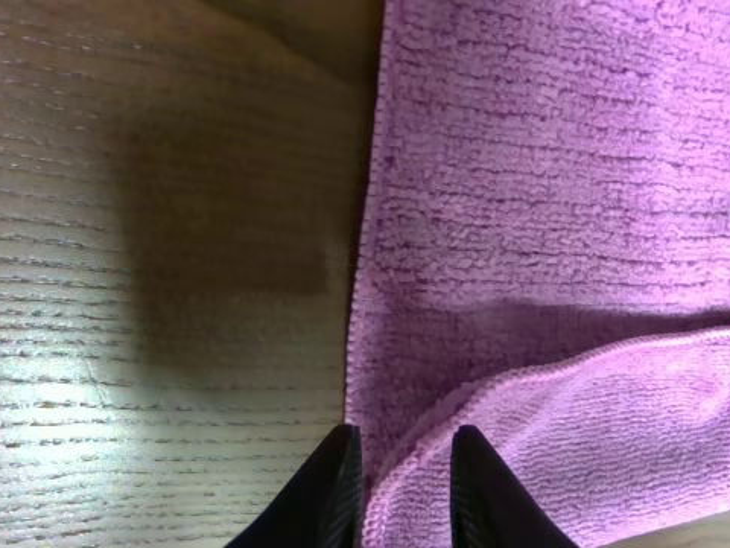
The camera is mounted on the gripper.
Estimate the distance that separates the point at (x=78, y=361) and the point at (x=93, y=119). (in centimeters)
approx. 5.1 centimeters
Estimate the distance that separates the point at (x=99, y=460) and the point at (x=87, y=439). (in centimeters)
approx. 0.6 centimeters
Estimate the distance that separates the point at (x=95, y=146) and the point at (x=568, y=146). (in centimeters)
approx. 11.8 centimeters
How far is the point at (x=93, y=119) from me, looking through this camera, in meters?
approx. 0.102 meters
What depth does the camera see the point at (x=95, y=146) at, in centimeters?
approx. 10.3 centimeters
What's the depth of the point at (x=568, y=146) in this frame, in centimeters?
approx. 13.8 centimeters
